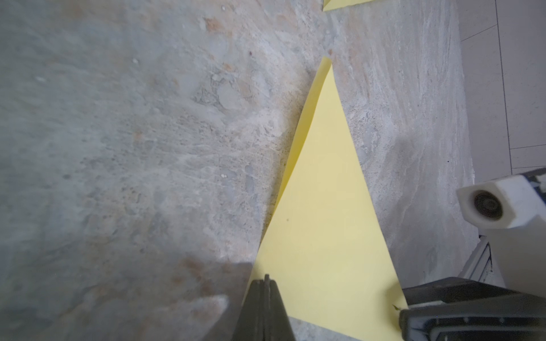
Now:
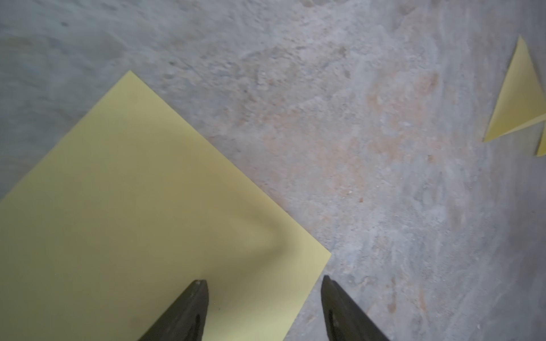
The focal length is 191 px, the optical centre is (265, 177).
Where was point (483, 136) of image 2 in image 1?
[322, 2]
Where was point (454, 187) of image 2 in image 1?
[290, 78]
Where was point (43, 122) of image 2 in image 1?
out of view
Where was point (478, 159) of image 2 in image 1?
[322, 36]
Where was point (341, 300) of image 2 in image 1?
on the gripper
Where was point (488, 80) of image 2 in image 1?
out of view
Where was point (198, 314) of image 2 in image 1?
on the gripper
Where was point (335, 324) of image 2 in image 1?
on the gripper
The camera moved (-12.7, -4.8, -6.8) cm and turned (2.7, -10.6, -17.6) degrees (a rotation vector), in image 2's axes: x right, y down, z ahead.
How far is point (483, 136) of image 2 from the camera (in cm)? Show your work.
Same point in image 1: (322, 2)
Lens distortion: small, but non-square pixels can throw off triangulation
Depth by eye ≈ 19.3 cm
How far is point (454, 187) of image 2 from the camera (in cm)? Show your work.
Same point in image 1: (290, 78)
Lens distortion: small, but non-square pixels can throw off triangulation
Depth by eye ≈ 17.8 cm
